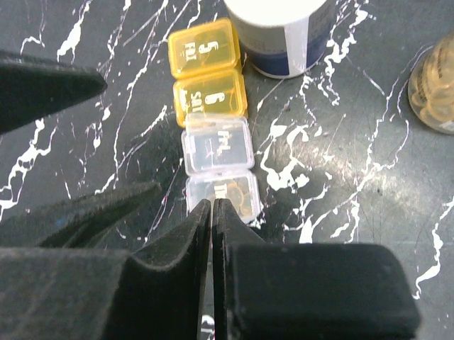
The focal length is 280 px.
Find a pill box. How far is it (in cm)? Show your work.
Pixel: (213, 120)
Endpoints: (185, 145), (251, 140)
Apparent size = √((251 − 185)² + (145 − 140)²) = 66 px
Real size ≈ 3.9 cm
Distance from the camera = focal length × real size / apparent size = 280 × 3.9 / 66 = 16.5 cm
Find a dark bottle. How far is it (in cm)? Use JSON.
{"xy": [280, 35], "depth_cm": 11.9}
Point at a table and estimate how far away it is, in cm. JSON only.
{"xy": [340, 184], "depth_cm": 16.1}
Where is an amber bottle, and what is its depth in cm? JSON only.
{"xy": [434, 85], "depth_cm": 12.5}
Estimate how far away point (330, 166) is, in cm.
16.3
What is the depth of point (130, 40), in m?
0.20
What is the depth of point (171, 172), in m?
0.19
